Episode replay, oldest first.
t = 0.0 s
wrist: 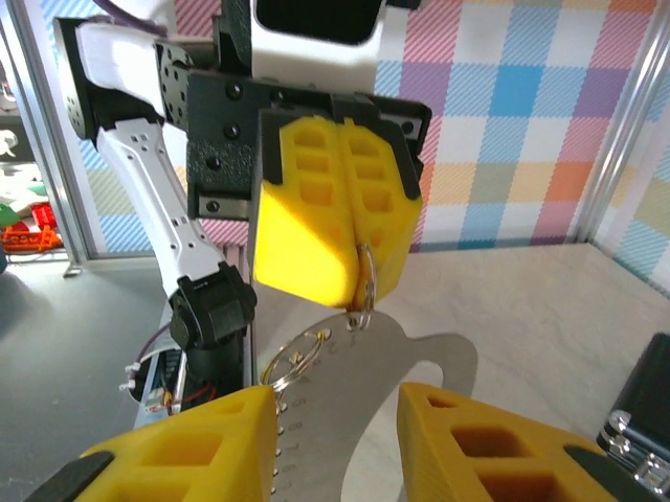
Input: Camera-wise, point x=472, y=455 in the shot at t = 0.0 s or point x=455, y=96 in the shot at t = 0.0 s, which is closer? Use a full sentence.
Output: When point x=472, y=455 in the shot at t = 0.0 s and point x=455, y=96 in the shot at t = 0.0 s are compared by distance to the camera, the closer is point x=472, y=455 in the shot at t = 0.0 s.
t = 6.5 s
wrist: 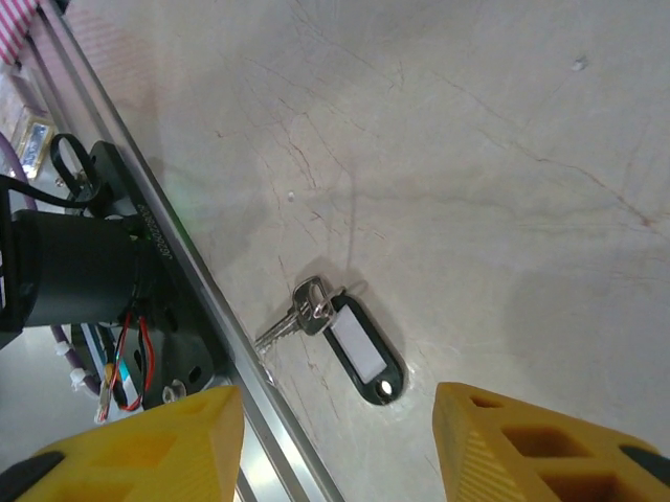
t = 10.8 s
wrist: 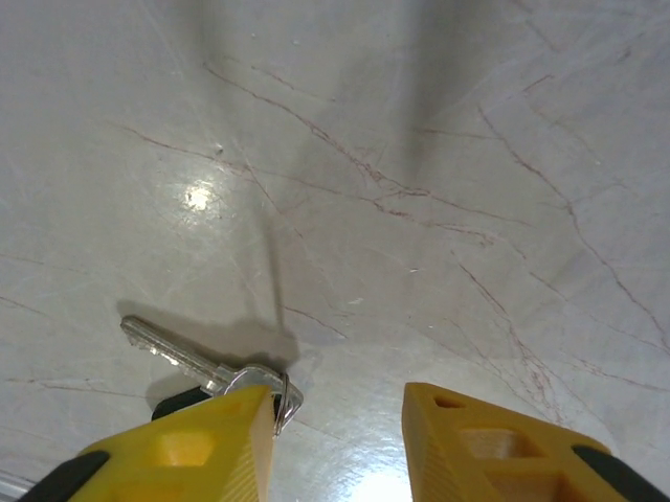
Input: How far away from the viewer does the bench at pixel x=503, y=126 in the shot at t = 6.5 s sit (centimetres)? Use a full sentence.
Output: The z-distance from the camera to the bench at pixel x=503, y=126 in the shot at t = 6.5 s is 14.3 centimeters.
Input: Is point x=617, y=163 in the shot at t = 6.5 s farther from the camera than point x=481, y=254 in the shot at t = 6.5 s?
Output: no
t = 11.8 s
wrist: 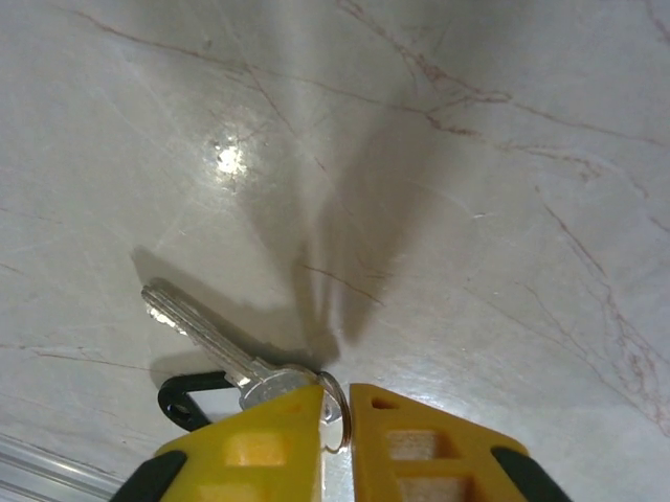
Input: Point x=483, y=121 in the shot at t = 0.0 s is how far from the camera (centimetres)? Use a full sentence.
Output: The range from the camera to point x=483, y=121 in the shot at t = 0.0 s is 74.9 centimeters.
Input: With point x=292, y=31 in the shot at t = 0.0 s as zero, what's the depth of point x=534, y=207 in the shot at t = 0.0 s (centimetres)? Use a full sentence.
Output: The depth gap between point x=292, y=31 in the shot at t = 0.0 s and the farther point x=534, y=207 in the shot at t = 0.0 s is 72.5 centimeters.
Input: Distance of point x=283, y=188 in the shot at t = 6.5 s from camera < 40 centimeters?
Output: yes
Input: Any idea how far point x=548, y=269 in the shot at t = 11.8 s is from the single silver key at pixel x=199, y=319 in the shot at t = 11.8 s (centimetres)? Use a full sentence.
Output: A straight line from point x=548, y=269 in the shot at t = 11.8 s to the single silver key at pixel x=199, y=319 in the shot at t = 11.8 s would be 7.1 centimeters long.
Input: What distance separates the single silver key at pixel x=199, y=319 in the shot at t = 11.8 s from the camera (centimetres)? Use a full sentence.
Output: The range from the camera to the single silver key at pixel x=199, y=319 in the shot at t = 11.8 s is 9.2 centimeters.
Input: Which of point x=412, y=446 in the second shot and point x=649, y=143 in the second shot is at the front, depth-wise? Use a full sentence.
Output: Between point x=412, y=446 in the second shot and point x=649, y=143 in the second shot, the lens is nearest to point x=649, y=143 in the second shot.
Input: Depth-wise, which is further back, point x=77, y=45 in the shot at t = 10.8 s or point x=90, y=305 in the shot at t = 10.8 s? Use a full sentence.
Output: Of the pair point x=77, y=45 in the shot at t = 10.8 s and point x=90, y=305 in the shot at t = 10.8 s, the one farther out is point x=90, y=305 in the shot at t = 10.8 s.
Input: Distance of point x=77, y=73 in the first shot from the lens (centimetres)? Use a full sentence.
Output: Point x=77, y=73 in the first shot has a depth from the camera of 40.5 centimeters.
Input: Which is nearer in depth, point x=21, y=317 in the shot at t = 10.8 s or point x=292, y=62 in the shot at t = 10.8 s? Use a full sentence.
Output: Between point x=292, y=62 in the shot at t = 10.8 s and point x=21, y=317 in the shot at t = 10.8 s, the nearer to the camera turns out to be point x=292, y=62 in the shot at t = 10.8 s.
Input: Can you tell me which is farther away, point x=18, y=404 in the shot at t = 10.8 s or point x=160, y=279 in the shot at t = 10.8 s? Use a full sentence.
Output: Of point x=18, y=404 in the shot at t = 10.8 s and point x=160, y=279 in the shot at t = 10.8 s, the more remote from the camera is point x=18, y=404 in the shot at t = 10.8 s.
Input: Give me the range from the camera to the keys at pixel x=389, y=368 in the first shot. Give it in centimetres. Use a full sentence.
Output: From the lens, the keys at pixel x=389, y=368 in the first shot is about 13.6 centimeters away.
